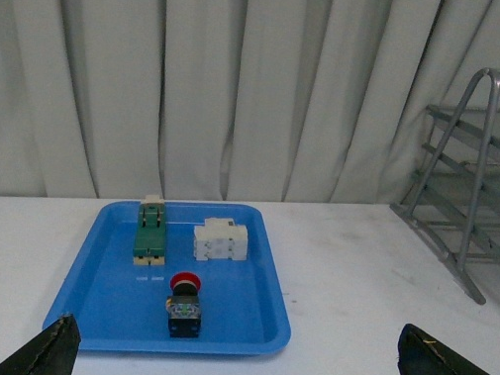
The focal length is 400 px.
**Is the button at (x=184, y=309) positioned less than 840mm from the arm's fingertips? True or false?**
true

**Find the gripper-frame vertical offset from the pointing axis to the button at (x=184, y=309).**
down 229mm

